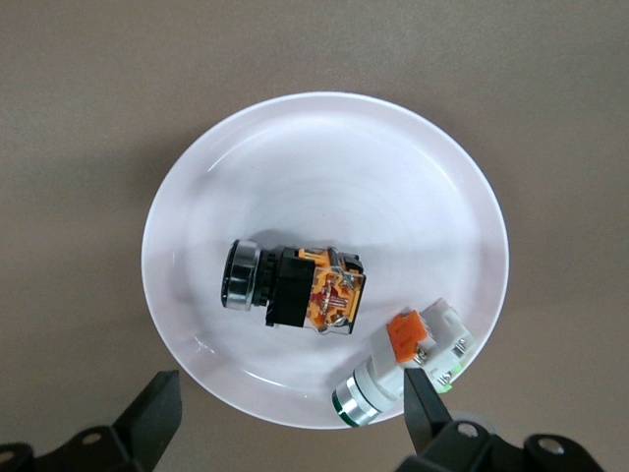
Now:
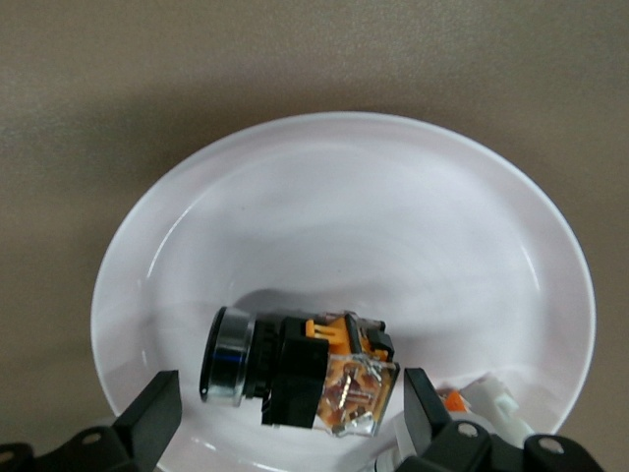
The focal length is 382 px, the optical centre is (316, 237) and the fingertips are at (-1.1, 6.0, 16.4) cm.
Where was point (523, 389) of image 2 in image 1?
[464, 306]
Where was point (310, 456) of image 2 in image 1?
[303, 374]
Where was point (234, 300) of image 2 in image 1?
[246, 237]
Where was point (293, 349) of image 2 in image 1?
[289, 264]
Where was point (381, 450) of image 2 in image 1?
[358, 362]
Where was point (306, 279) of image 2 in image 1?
[300, 222]
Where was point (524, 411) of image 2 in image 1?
[464, 321]
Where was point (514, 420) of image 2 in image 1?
[457, 326]
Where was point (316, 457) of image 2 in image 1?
[308, 375]
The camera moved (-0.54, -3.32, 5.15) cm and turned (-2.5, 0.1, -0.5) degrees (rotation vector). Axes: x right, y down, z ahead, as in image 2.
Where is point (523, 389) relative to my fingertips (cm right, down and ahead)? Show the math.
In image 1: (464, 306)
Lens distortion: small
Without the rotation = (464, 306) rotated by (2.5, -0.1, 0.5) degrees = (462, 290)
Shift in y = 290 - 389 = -99 px
Pixels from centre = 290 - 237 = 53 px
Depth = (focal length × move down - pixels from centre × move ahead) / shift = (382 × (-3.32) - 53 × 5.15) / (-99) = (-1268.24 - 272.95) / (-99) = -1541.19 / (-99) = 15.6 cm
Right of the camera ≈ 8.6 cm
Down from the camera ≈ 6.3 cm
From the fingertips = (right, down, depth) - fingertips = (8.6, 6.3, 15.6) - (-1.1, 6.0, 16.4) = (9.7, 0.3, -0.8) cm
Would closing now pinch that exact spot? no
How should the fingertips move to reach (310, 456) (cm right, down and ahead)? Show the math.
In image 1: (303, 374)
Lens distortion: small
Without the rotation = (303, 374) rotated by (2.5, -0.1, 0.5) degrees = (301, 355)
Shift in y = 355 - 456 = -101 px
Pixels from centre = 355 - 237 = 118 px
Depth = (focal length × move down - pixels from centre × move ahead) / shift = (382 × (-3.32) - 118 × 5.15) / (-101) = (-1268.24 - 607.7) / (-101) = -1875.94 / (-101) = 18.6 cm
Right of the camera = (x - centre x) × depth / focal length = (310 - 316) × 18.6 / 382 = -0.3 cm
Down from the camera = (y - centre y) × depth / focal length = (456 - 237) × 18.6 / 382 = 10.7 cm
From the fingertips = (right, down, depth) - fingertips = (-0.3, 10.7, 18.6) - (-1.1, 6.0, 16.4) = (0.8, 4.7, 2.2) cm
Would closing now pinch that exact spot? no
